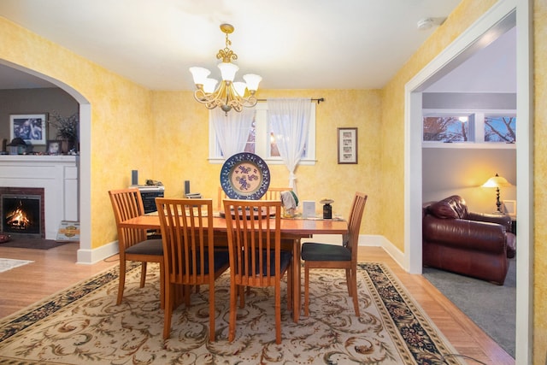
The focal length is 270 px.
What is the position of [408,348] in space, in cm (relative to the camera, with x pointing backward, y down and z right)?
(-175, 108, 88)

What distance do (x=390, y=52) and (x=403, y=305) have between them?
2.59 m

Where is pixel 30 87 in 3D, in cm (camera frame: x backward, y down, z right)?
(-461, -163, -418)

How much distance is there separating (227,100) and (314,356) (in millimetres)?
2274

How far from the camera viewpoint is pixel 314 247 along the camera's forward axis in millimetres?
2264

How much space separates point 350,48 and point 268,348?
2.88 m

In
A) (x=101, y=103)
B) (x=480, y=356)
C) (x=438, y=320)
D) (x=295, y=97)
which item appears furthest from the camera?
(x=295, y=97)

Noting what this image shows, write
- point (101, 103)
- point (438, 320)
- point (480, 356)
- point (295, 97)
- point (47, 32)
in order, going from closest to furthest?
point (480, 356), point (438, 320), point (47, 32), point (101, 103), point (295, 97)

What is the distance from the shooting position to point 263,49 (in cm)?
290

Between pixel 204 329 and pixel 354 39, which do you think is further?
pixel 354 39

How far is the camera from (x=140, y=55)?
308 centimetres

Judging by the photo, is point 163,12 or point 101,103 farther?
point 101,103

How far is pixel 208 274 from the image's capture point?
73.9 inches

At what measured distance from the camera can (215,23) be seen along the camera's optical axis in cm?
241

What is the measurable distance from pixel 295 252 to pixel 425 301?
1337mm

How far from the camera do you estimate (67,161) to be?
14.1 feet

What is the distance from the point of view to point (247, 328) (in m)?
1.96

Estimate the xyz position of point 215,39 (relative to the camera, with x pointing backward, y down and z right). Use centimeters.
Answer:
(-270, -144, -58)

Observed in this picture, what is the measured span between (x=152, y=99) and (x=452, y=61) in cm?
416

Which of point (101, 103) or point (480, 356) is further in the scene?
point (101, 103)

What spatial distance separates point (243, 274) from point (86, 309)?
4.80 ft

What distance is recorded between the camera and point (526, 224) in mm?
1430

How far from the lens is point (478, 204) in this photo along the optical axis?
4539mm
